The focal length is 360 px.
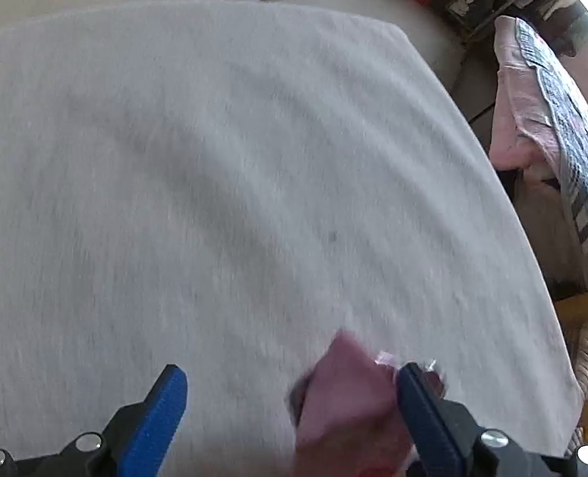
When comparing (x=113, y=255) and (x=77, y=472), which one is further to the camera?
(x=113, y=255)

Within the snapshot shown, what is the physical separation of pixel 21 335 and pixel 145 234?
0.073 meters

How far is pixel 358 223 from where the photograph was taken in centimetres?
21.5

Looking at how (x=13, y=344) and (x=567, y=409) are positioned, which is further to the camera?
(x=567, y=409)

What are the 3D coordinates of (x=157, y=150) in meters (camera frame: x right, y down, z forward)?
(-0.069, -0.046, 0.171)

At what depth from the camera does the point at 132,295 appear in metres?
0.140

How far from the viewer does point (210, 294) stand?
0.513 ft

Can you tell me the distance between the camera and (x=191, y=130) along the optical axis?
18.5 centimetres

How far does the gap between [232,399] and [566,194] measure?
1.657 feet

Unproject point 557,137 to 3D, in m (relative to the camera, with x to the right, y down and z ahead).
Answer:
(0.418, -0.176, 0.443)

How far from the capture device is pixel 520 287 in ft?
0.940

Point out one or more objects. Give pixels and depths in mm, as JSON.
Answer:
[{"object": "white cloth-covered table", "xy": [121, 174], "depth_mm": 158}, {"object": "crumpled pink wrapper", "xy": [355, 470], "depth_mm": 113}]

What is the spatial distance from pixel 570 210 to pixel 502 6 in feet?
6.999

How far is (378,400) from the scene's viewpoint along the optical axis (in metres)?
0.116

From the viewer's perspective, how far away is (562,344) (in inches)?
11.92

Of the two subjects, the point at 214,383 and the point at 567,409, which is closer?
the point at 214,383

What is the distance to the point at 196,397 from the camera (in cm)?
13.6

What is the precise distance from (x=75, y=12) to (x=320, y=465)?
0.305 m
